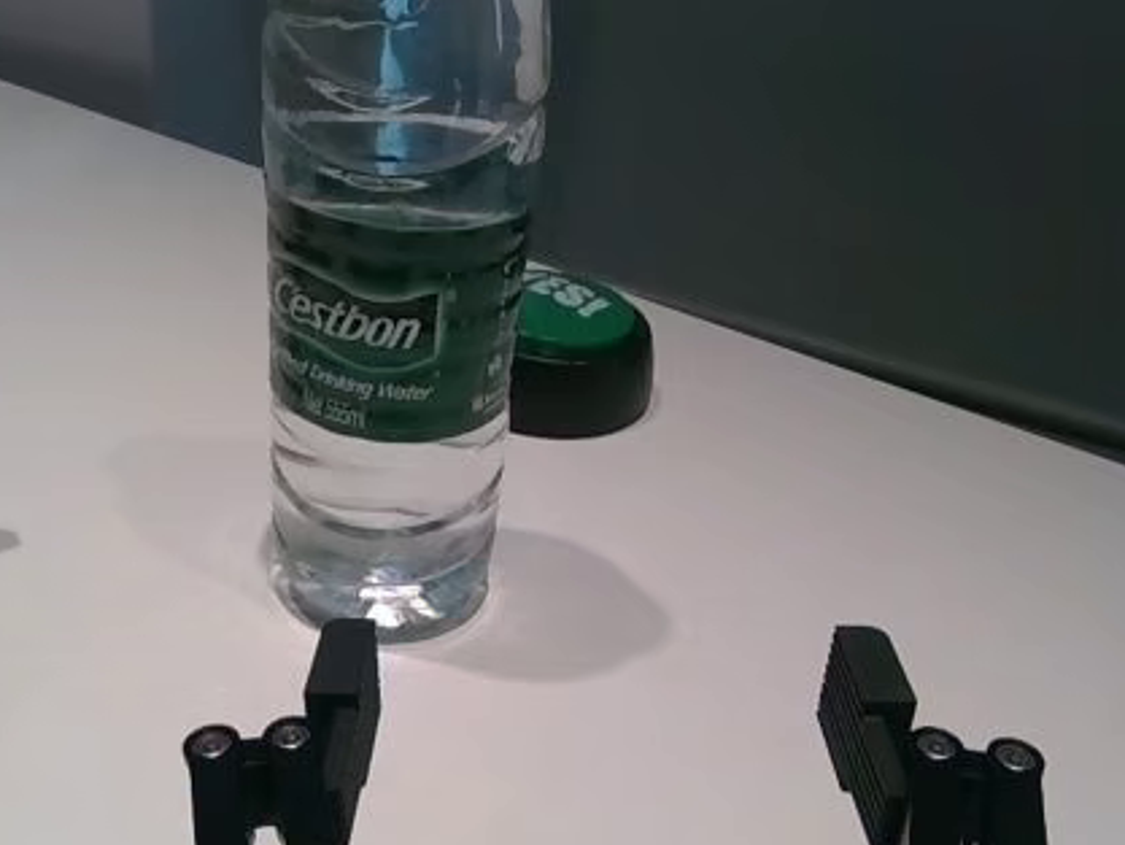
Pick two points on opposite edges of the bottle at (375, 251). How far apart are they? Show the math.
Actual size: about 5.5 cm
Endpoints: (271, 251), (524, 251)
Size in pixels = 524 - 271 = 253 px
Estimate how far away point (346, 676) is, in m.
0.153
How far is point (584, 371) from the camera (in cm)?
37.3
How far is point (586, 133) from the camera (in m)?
0.769
